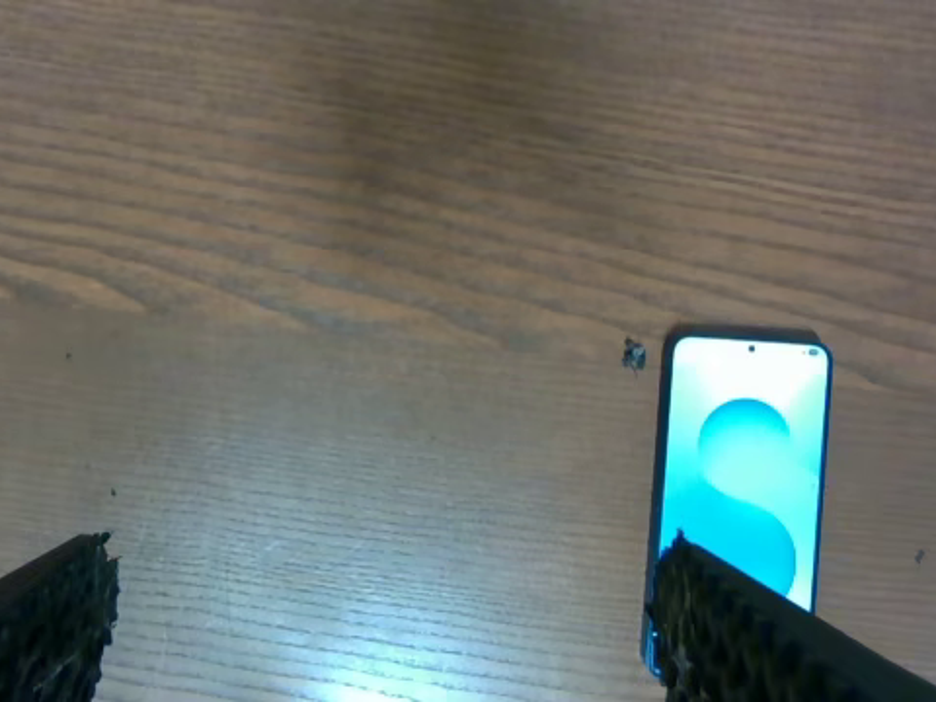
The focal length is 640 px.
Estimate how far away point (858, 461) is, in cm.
29.4
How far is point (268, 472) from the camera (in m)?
0.287
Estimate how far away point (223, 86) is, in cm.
28.6
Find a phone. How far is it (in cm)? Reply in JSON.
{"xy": [745, 373], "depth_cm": 28.3}
